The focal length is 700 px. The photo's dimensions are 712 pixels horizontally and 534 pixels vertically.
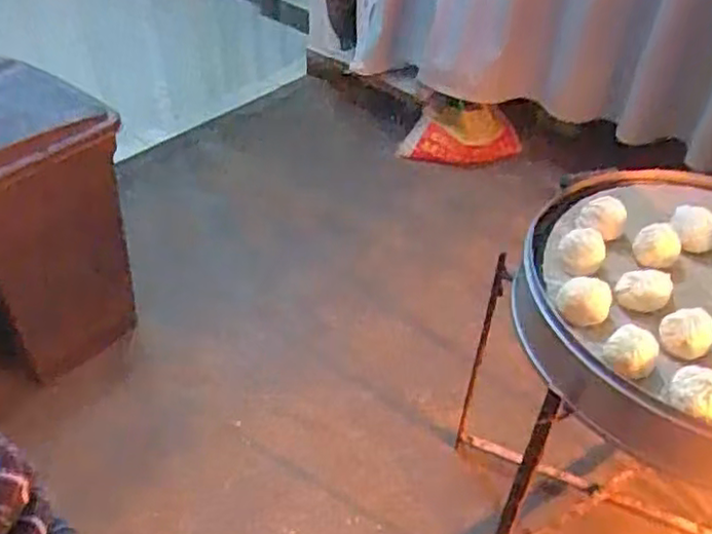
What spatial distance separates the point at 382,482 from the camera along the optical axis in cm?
152.1

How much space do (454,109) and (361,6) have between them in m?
0.54

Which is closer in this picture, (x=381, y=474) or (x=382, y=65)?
(x=381, y=474)

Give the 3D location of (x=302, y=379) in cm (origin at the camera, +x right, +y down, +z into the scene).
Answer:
(-13.1, 27.7, 173.0)

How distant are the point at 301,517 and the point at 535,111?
1723mm

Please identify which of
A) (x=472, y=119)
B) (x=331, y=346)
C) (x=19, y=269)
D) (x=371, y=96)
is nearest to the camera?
(x=19, y=269)

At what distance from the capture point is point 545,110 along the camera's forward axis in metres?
2.54

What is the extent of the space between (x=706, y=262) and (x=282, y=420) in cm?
97.5

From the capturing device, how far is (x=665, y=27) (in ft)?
7.23

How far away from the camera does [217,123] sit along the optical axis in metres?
2.49

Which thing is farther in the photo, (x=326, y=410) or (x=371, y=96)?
(x=371, y=96)

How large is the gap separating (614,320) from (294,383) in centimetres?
90.3

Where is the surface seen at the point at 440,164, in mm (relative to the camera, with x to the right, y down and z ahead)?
(290, -351, 2399)

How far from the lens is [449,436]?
1.53 m

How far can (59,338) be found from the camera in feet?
5.02

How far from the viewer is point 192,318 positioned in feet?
6.61

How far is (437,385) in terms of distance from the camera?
161.9cm

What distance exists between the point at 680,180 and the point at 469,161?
46.71 inches

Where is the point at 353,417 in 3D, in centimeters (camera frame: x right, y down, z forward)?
(-0.4, 34.5, 160.4)

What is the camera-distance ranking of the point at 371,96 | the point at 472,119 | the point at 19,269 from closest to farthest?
the point at 19,269 → the point at 472,119 → the point at 371,96

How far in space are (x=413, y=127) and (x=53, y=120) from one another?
136.4 centimetres

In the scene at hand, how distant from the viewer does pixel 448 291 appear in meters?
2.01

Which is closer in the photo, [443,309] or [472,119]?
[443,309]
